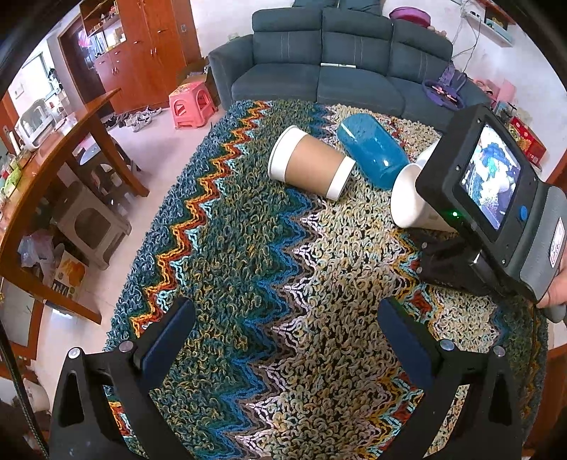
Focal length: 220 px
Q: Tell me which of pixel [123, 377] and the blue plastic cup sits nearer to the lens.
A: The nearer one is pixel [123, 377].
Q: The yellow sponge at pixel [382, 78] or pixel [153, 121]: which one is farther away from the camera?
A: There isn't a yellow sponge in this view.
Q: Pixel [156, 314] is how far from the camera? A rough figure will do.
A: 19 cm.
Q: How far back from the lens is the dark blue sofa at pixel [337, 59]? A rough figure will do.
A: The camera is 127 cm from the dark blue sofa at pixel [337, 59].
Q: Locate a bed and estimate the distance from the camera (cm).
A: I'd need a view that shows the bed, and this one doesn't.
